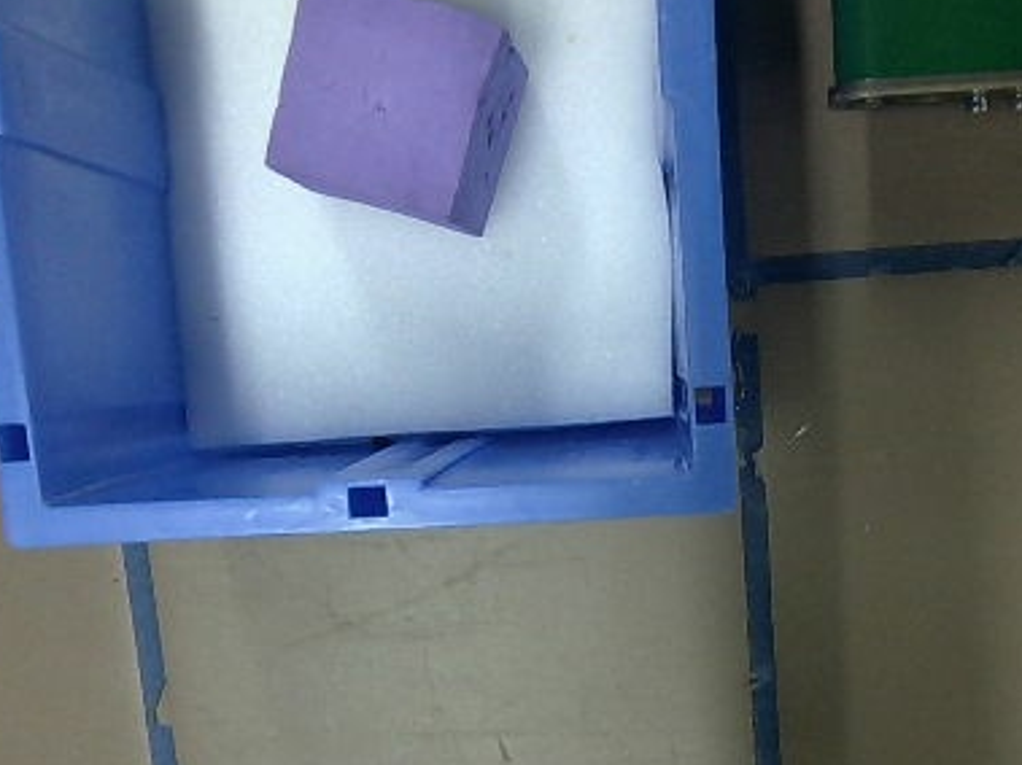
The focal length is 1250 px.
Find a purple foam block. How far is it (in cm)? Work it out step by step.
Position in the image: (400, 90)
Opposite edges: (286, 71), (510, 132)
Apparent span = sqrt((510 - 286)**2 + (132 - 71)**2) = 232 px
Actual span ~ 7.2 cm
Distance from the camera = focal length * actual span / apparent span = 1250 * 7.2 / 232 = 38.8 cm
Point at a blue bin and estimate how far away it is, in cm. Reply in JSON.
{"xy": [41, 9], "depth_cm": 35.7}
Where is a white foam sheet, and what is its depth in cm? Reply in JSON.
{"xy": [341, 319], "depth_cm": 43.7}
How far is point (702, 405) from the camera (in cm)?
34.3
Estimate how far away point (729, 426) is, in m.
0.344
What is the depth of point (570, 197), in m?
0.431
